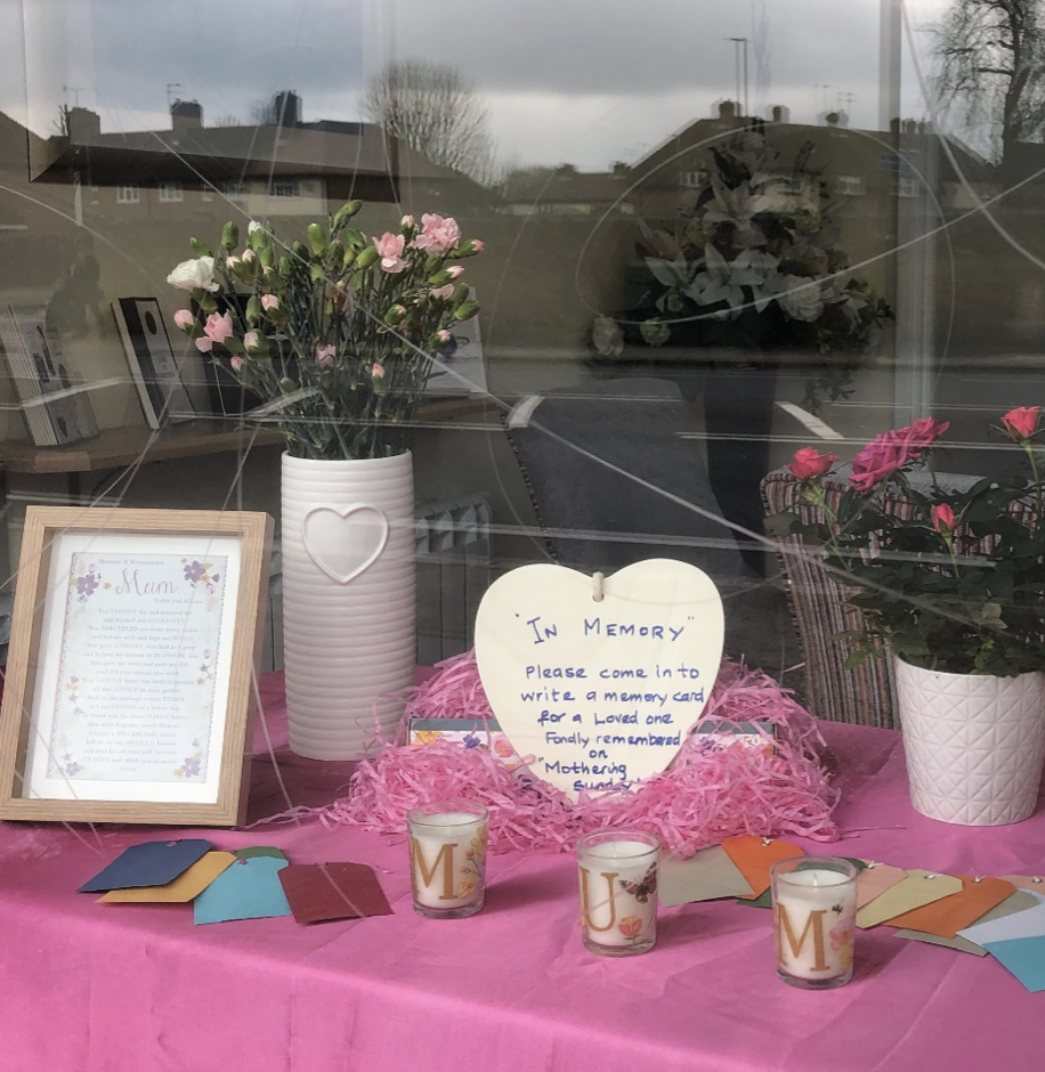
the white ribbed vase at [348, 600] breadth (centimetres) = 10.0
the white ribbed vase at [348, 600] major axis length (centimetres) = 22.9
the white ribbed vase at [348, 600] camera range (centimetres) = 141.5
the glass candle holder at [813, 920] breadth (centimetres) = 4.8
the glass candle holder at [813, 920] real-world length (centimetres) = 7.7
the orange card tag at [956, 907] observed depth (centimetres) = 115.8
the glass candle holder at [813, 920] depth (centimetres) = 107.5
